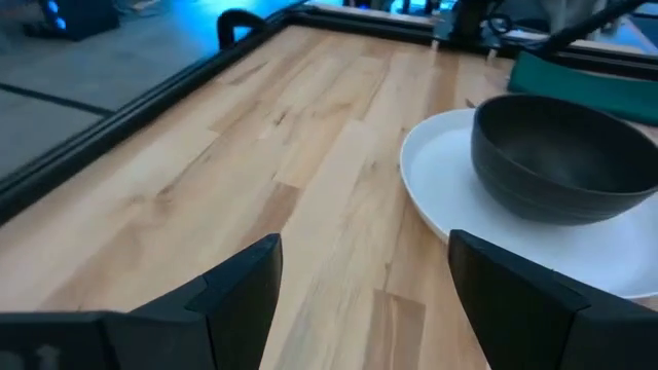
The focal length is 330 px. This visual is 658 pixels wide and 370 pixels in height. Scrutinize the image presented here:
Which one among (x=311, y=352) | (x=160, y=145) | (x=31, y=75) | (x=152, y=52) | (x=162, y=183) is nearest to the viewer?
(x=311, y=352)

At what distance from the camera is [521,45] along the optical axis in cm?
61.4

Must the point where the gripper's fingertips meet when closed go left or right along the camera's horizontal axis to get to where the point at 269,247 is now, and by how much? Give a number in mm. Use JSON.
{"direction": "left", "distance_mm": 28}

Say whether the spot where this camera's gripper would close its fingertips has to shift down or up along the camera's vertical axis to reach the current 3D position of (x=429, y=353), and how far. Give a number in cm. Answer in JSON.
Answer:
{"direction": "down", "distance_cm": 9.3}

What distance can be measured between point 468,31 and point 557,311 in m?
0.681

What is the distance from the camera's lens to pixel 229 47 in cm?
56.4

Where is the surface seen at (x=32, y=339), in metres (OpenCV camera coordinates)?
(-0.033, 0.017, 0.037)

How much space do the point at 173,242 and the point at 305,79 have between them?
337 millimetres

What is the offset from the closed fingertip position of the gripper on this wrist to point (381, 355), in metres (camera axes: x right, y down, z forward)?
(0.023, 0.093, 0.113)

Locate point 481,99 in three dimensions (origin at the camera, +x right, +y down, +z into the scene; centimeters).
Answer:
(22.5, -13.5, 50.0)

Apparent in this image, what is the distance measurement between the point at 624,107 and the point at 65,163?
707 mm

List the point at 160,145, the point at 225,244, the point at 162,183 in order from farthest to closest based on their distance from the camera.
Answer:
the point at 160,145
the point at 162,183
the point at 225,244

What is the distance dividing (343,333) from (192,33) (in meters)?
3.369

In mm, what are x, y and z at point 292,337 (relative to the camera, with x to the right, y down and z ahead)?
(-27, 102, 228)

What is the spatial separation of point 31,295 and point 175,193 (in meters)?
0.129

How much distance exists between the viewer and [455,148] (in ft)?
1.291

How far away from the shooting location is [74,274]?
0.254 meters

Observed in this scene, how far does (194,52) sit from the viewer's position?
2.674 meters

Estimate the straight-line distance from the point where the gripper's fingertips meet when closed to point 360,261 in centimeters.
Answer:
17.4

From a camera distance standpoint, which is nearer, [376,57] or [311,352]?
[311,352]

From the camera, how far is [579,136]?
32.7cm

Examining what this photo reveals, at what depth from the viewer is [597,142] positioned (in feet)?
1.033

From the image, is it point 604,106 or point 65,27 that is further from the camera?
point 65,27

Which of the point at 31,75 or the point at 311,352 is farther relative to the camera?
the point at 31,75

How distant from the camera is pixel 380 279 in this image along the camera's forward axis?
26.6 centimetres

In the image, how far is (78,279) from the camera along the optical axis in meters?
0.251

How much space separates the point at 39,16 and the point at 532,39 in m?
3.658
